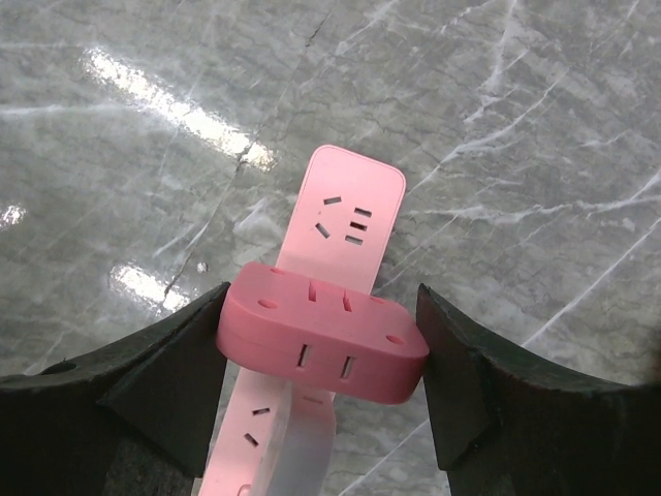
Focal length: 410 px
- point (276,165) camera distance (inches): 7.9
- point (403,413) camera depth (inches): 8.5
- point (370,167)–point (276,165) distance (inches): 2.0
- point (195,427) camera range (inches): 4.3
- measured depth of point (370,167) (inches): 7.0
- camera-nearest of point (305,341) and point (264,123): point (305,341)
